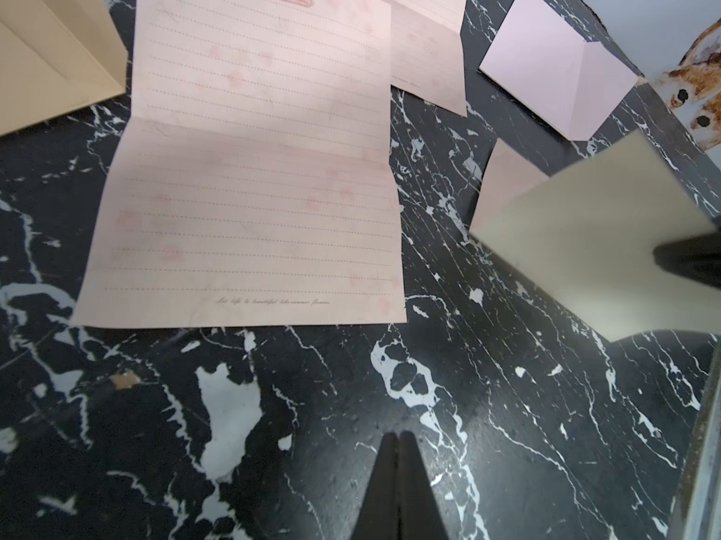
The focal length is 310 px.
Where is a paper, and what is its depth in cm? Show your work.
Position in the image: (566, 78)
Edge pixels: (501, 25), (610, 112)
Size in the image = √((610 − 501)² + (112 − 25)²) = 139 px
True size ≈ 14.6 cm
Depth = focal length × true size ÷ size in the image = 310 × 14.6 ÷ 139 = 32.6 cm
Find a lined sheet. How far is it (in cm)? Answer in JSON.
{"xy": [249, 217], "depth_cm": 16.0}
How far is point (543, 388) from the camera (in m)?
0.20
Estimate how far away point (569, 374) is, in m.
0.21
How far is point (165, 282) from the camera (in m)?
0.13
